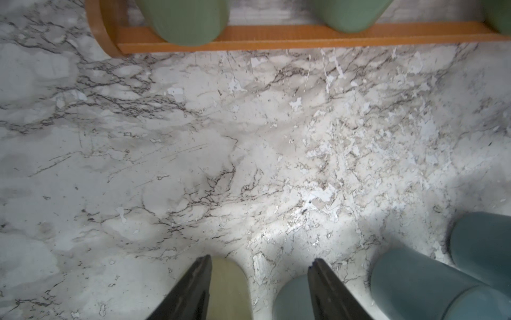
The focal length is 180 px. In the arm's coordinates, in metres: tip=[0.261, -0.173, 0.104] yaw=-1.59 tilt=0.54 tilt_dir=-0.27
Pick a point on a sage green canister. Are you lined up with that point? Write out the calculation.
Sage green canister: pixel (189, 22)
Where the gripper would land: (245, 219)
Error right in the image: about -0.045 m
Error up in the image: about 0.148 m
Image right, in the arm's axes = (cos(yaw), sin(yaw)) = (cos(-1.59), sin(-1.59)) = (-0.019, -1.000)
Image up, in the arm's axes = (-sin(yaw), cos(yaw)) = (1.000, -0.019)
Move = error right * image right + error up * image up = -0.045 * (-0.019, -1.000) + 0.148 * (1.000, -0.019) = (0.149, 0.042) m
Target = tip + move = (0.261, -0.173) + (0.149, 0.042) = (0.410, -0.131) m
Distance to move = sqrt(0.149^2 + 0.042^2) = 0.155 m
Lined up (within 0.02 m)? 0.155 >= 0.02, so no
